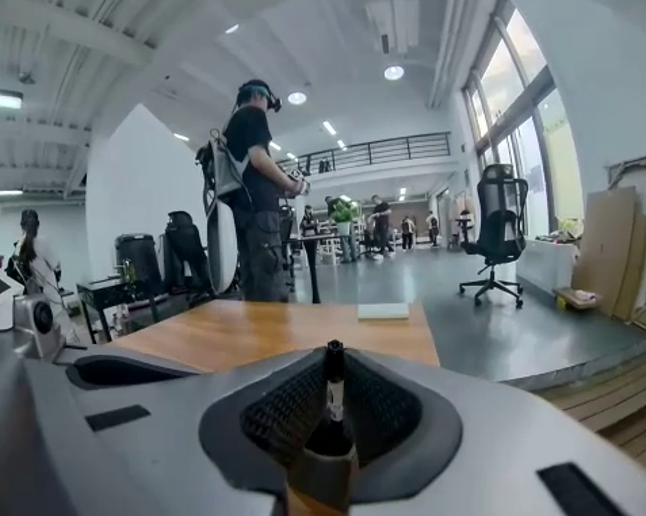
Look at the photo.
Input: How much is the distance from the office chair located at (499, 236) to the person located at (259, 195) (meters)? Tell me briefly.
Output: About 1.84 meters apart.
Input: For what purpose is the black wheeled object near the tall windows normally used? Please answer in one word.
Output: Sitting
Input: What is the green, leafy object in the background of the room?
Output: The green, leafy object is a plant.
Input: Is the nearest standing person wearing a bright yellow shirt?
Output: No, the nearest standing person is wearing a black shirt.
